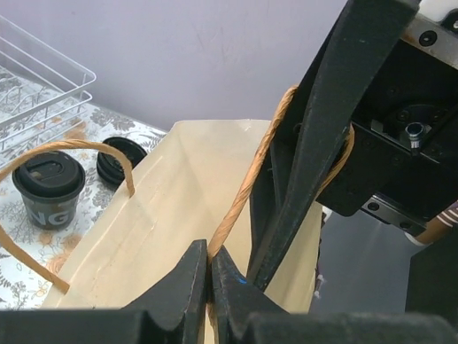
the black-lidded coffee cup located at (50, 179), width 83 mm
